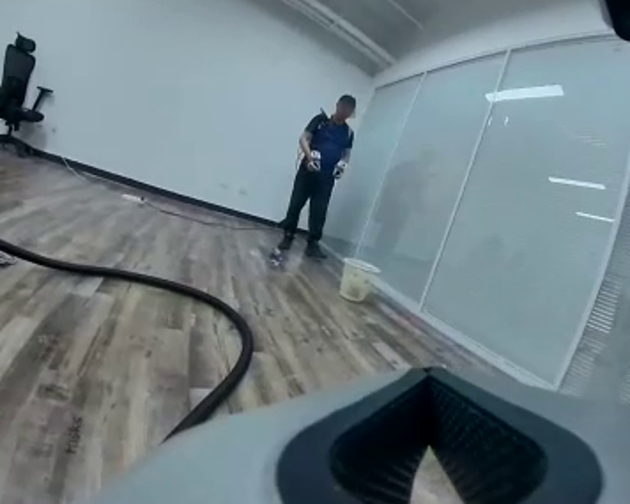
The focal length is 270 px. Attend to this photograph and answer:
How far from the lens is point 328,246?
3468 mm

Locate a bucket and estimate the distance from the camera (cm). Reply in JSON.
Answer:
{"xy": [361, 282], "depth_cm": 179.8}

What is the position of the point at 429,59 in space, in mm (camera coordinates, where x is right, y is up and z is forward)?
(1090, 2180, 2395)

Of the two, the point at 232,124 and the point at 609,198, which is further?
the point at 232,124

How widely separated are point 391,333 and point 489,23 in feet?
9.494

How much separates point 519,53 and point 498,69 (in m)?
0.222

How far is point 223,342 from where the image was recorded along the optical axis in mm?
994

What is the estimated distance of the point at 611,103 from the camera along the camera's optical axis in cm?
75.4

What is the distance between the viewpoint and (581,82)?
3.030 ft

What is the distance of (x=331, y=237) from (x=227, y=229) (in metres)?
1.263

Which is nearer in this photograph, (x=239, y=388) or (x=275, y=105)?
(x=239, y=388)

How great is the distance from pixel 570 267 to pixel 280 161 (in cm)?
325.2

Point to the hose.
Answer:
(115, 271)

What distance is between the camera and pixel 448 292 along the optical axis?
166.4cm

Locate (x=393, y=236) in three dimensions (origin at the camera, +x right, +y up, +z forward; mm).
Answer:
(688, 143, 2326)

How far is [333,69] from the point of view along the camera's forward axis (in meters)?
3.252

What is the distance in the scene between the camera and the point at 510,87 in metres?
1.427

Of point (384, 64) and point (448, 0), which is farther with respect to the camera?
point (384, 64)

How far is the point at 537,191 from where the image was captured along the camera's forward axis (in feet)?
3.838
